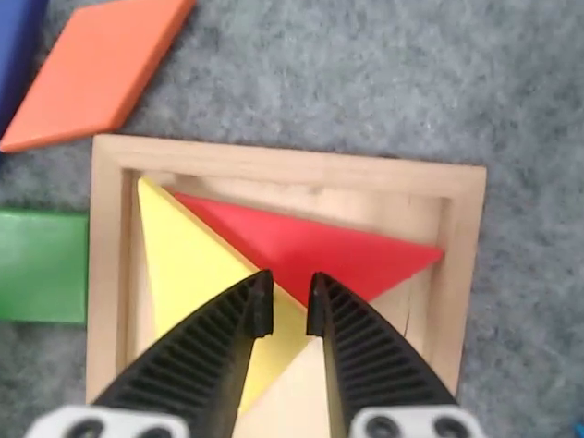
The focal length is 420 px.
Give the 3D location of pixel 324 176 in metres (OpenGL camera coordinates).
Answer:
(0.010, 0.013, -0.127)

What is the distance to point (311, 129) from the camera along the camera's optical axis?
0.442 feet

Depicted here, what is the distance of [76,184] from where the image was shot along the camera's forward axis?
0.457 ft

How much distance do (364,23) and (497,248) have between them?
85mm

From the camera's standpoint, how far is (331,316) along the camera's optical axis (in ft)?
0.339

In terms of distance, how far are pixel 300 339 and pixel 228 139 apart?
0.068 metres

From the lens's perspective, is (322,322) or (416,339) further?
(416,339)

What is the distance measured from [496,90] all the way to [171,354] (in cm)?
12.2

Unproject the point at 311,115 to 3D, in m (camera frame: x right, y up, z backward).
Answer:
(0.006, 0.033, -0.134)

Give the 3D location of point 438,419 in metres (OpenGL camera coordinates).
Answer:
(0.026, -0.035, -0.073)

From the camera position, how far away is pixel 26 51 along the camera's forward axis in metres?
0.126

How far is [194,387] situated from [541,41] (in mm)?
140

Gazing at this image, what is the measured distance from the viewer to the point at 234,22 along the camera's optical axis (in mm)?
131

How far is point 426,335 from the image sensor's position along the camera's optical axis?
14.0cm

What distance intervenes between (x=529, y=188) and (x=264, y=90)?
92mm

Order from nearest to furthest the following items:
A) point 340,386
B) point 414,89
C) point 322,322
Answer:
point 340,386
point 322,322
point 414,89

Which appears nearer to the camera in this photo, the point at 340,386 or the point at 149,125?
the point at 340,386

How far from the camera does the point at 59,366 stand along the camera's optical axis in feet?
0.485

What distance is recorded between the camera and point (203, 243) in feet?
0.412

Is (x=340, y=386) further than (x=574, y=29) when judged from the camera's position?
No

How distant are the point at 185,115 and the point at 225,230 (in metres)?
0.040

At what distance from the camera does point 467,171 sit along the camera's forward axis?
4.95 inches

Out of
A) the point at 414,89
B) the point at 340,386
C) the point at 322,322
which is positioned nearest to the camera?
the point at 340,386
